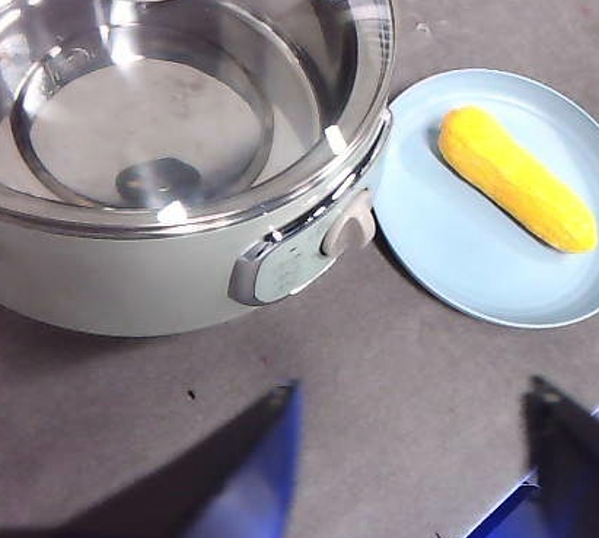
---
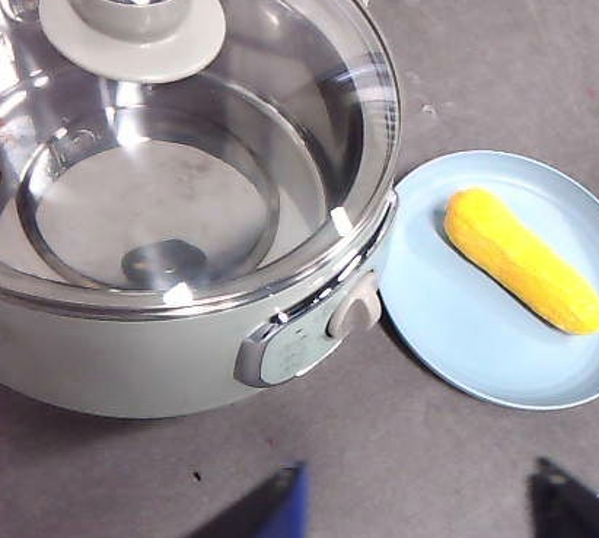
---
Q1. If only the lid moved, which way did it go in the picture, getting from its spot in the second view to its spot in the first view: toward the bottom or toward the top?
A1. toward the top

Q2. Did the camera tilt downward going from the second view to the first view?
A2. yes

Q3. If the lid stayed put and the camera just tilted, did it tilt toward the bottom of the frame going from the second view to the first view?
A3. yes

